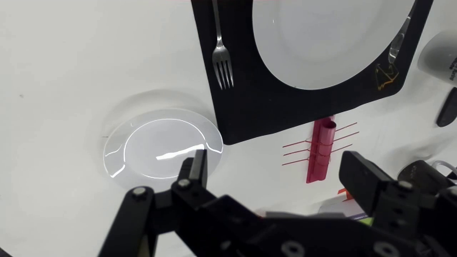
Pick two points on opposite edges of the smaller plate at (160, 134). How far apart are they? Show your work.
Physical size ≈ 18.5 cm
Opposite edges: (105, 168), (217, 130)
Size in the image = √((217 - 105)² + (168 - 130)²) = 118 px
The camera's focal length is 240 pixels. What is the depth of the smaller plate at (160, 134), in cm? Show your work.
Distance from the camera = focal length × physical size / size in the image = 240 × 18.5 / 118 = 37.6 cm
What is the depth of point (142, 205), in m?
0.098
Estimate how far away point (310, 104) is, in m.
0.433
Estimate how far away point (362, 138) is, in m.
0.540
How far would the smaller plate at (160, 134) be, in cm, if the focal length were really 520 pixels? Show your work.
Distance from the camera = focal length × physical size / size in the image = 520 × 18.5 / 118 = 81.5 cm
